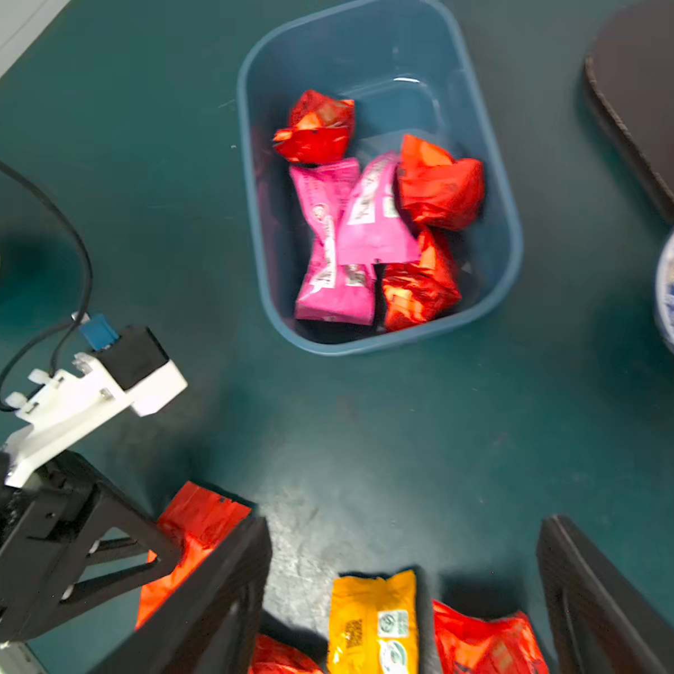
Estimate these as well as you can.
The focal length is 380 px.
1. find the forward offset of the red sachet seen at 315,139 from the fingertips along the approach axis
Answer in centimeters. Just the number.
26.0
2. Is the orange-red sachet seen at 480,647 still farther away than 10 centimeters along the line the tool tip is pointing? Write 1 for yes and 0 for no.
0
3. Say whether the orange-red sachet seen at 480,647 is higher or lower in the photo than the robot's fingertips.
lower
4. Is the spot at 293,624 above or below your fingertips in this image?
below
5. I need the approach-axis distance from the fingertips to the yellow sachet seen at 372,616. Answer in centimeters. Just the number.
7.1
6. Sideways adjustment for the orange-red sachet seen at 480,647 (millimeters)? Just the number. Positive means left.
-51
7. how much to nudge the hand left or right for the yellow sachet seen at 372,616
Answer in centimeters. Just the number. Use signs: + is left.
1.2
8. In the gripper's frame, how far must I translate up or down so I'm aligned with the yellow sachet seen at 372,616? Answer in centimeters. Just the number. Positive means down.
15.6
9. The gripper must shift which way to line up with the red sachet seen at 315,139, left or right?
left
